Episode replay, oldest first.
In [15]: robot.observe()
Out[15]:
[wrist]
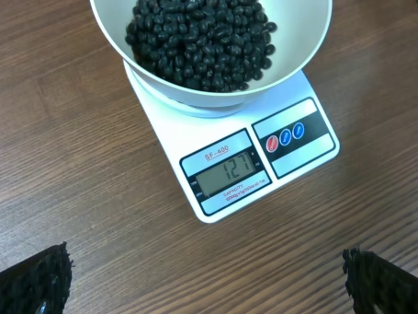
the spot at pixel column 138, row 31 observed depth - 24.4cm.
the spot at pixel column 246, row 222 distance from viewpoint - 27.5cm.
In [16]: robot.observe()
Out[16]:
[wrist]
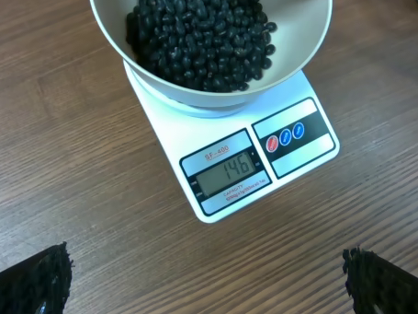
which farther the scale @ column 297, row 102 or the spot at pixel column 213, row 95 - The scale @ column 297, row 102.
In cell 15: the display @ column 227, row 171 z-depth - 26.4cm.
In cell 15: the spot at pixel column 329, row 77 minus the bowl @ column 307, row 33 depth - 8.8cm.
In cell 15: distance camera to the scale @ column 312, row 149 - 27.7cm.
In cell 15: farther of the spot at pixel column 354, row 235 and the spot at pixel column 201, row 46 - The spot at pixel column 354, row 235.
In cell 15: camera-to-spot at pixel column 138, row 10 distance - 24.9cm.
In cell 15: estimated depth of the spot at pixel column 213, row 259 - 26.6cm.
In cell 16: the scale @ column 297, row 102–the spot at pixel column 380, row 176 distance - 11.6cm.
